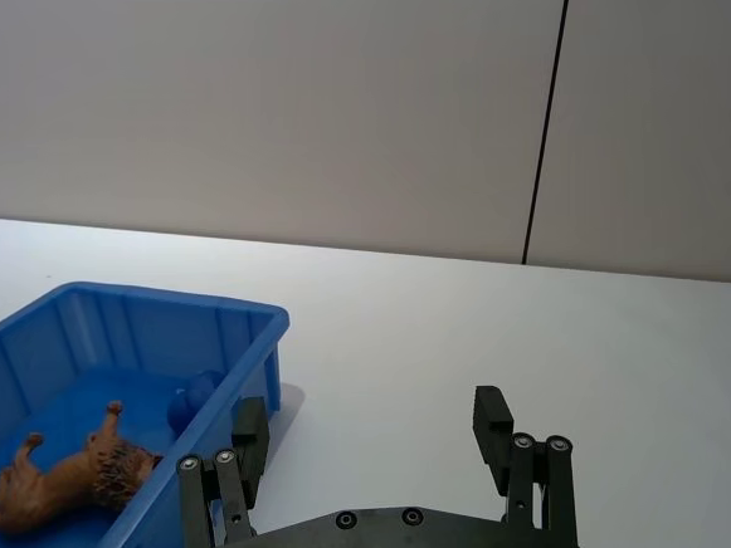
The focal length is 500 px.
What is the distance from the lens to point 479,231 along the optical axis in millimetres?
569

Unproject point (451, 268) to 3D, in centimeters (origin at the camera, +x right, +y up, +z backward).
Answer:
(9.5, 0.6, -55.6)

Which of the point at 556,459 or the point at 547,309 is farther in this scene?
the point at 547,309

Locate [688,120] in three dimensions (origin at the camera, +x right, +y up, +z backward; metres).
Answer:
(0.310, 0.148, -0.479)

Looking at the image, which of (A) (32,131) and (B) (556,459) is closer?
(B) (556,459)

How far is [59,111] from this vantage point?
591 millimetres

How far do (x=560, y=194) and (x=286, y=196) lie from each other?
1.015 ft

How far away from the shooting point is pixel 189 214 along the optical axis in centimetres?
62.7

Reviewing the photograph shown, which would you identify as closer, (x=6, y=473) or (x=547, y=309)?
(x=6, y=473)

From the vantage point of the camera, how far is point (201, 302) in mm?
341

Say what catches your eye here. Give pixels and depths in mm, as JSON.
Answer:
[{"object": "brown doll", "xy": [76, 474], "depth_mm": 257}, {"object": "box", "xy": [145, 302], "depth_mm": 347}]

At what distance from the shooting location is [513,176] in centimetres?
53.3

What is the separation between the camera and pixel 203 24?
0.519m

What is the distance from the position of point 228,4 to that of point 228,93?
3.48 inches

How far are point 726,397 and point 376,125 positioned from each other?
15.65 inches

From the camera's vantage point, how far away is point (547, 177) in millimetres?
527

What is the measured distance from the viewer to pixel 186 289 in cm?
51.1

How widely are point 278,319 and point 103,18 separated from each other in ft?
1.437
